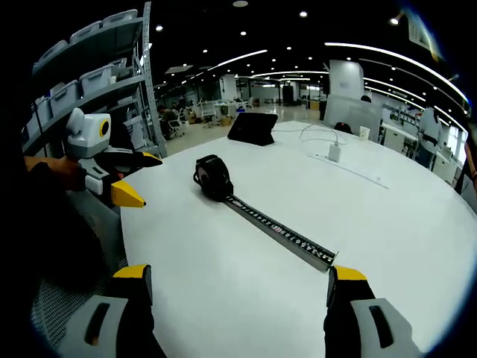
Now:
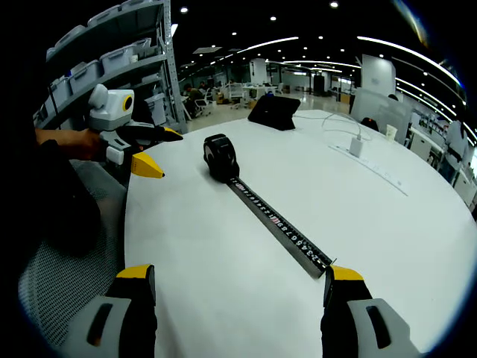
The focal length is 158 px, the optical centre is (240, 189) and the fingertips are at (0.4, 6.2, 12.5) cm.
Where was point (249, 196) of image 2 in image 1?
[248, 211]
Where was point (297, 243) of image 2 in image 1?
[302, 245]
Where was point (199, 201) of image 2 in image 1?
[197, 221]
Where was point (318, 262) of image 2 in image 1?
[324, 257]
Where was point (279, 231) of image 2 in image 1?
[284, 238]
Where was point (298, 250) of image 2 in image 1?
[304, 251]
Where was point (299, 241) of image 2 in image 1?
[303, 243]
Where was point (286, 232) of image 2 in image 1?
[290, 237]
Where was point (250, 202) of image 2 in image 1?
[250, 216]
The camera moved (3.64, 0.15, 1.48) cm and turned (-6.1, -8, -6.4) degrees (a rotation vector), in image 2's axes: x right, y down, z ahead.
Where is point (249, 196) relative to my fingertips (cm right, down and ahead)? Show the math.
Same point in image 1: (248, 211)
Lens distortion: small
Without the rotation = (248, 211) rotated by (6.1, 8, 6.4) degrees = (269, 196)
Shift in x = 269 - 249 = 20 px
Pixels from centre = 269 - 240 = 29 px
Depth = (focal length * move right - pixels from centre * move ahead) / shift = (158 * 3.64 - 29 * 1.48) / 20 = (575.12 - 42.92) / 20 = 532.2 / 20 = 26.6 cm
Right of the camera = (x - centre x) * depth / focal length = (249 - 240) * 26.6 / 158 = 1.5 cm
Down from the camera = (y - centre y) * depth / focal length = (196 - 189) * 26.6 / 158 = 1.2 cm
From the fingertips = (right, down, depth) - fingertips = (1.5, 1.2, 26.6) - (0.4, 6.2, 12.5) = (1.1, -5.0, 14.1) cm
Between the fingers? no
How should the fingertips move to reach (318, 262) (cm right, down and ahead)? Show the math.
Same point in image 1: (324, 257)
Lens distortion: too large to triangulate
Estimated depth ≈ 15.8 cm
Right of the camera ≈ 9.4 cm
Down from the camera ≈ 8.7 cm
From the fingertips = (right, down, depth) - fingertips = (9.4, 8.7, 15.8) - (0.4, 6.2, 12.5) = (9.0, 2.5, 3.3) cm
Between the fingers? no
